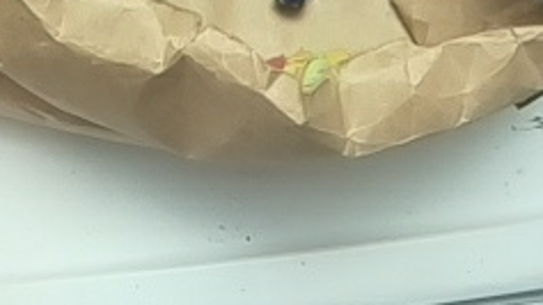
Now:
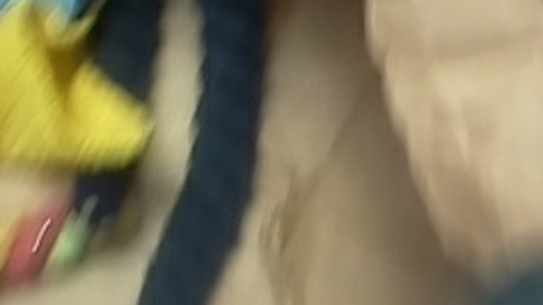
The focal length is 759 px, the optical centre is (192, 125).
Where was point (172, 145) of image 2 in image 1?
out of view
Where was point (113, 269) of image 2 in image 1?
out of view
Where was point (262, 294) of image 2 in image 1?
out of view
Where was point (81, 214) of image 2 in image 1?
out of view
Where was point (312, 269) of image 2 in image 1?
out of view
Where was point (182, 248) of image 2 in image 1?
out of view
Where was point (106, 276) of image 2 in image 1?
out of view
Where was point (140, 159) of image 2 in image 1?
out of view
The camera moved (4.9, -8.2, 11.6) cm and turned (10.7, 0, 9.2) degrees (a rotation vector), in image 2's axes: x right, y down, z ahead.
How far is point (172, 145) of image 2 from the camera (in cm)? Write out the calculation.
In image 1: out of view, so can't triangulate
Depth: about 20.3 cm
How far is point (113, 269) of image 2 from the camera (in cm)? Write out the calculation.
In image 1: out of view, so can't triangulate
Depth: about 19.8 cm
